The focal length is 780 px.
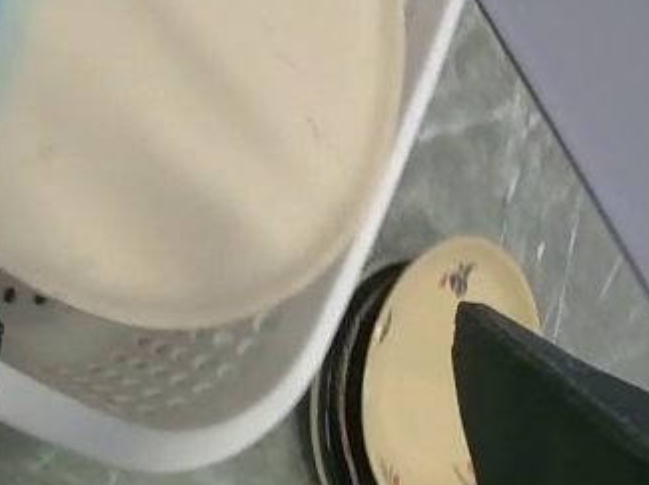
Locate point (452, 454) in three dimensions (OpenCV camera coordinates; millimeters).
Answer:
(69, 116, 440)

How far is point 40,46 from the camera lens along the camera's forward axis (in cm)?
18.1

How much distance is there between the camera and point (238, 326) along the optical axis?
0.913 ft

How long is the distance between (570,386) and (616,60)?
1.643 ft

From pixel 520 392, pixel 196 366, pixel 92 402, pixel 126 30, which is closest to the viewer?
pixel 520 392

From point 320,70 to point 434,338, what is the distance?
0.686ft

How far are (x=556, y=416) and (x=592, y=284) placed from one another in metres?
0.59

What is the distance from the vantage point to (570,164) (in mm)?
636

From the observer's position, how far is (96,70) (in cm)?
19.2

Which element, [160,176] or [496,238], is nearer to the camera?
[160,176]

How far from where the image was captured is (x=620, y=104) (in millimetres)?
583

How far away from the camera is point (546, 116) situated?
2.012ft

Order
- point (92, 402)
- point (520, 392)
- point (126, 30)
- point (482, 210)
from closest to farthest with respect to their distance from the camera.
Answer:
point (520, 392)
point (126, 30)
point (92, 402)
point (482, 210)

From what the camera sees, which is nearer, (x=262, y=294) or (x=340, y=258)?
(x=262, y=294)

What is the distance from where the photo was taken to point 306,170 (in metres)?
0.25

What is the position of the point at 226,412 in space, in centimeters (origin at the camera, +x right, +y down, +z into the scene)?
(-3.0, 5.2, 23.9)

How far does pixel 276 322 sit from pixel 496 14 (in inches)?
14.41

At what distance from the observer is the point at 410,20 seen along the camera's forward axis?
0.35 meters

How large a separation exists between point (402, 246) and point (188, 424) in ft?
0.82

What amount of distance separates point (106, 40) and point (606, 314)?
0.57 meters

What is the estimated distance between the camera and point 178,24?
0.700ft

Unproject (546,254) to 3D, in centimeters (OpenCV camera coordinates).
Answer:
(16.4, 0.9, 59.7)
